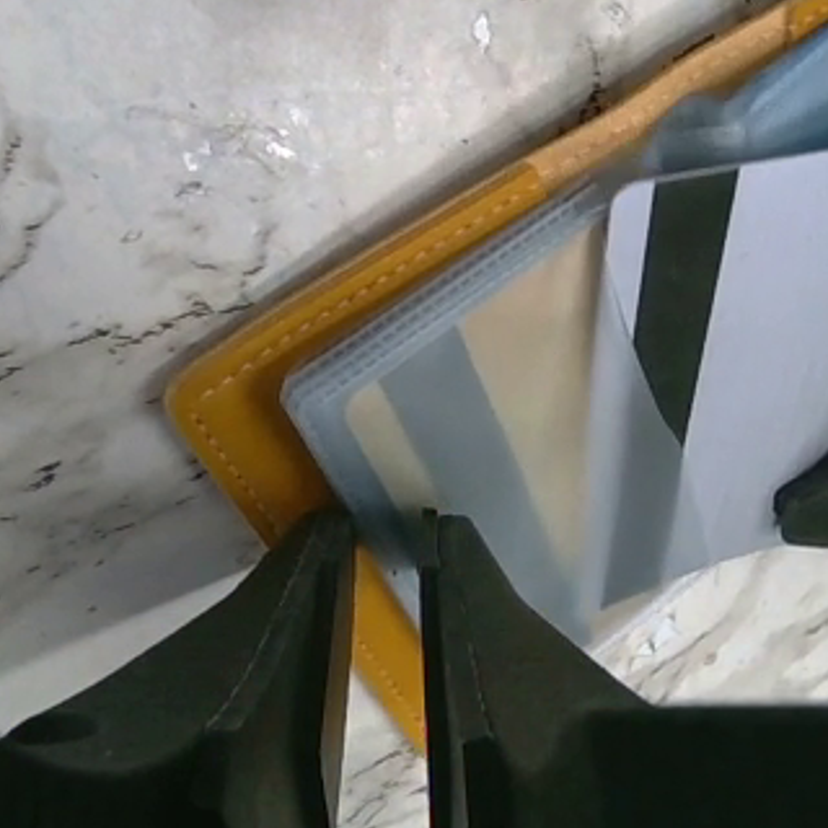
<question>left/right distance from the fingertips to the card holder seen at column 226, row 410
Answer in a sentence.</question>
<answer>The left-right offset of the card holder seen at column 226, row 410 with respect to the end effector is 2.1 cm to the left.</answer>
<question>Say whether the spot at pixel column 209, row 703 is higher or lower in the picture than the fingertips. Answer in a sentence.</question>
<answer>The spot at pixel column 209, row 703 is lower in the picture.</answer>
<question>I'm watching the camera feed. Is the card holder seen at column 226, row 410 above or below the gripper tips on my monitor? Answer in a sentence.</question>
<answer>In the photo, the card holder seen at column 226, row 410 is above the gripper tips.</answer>
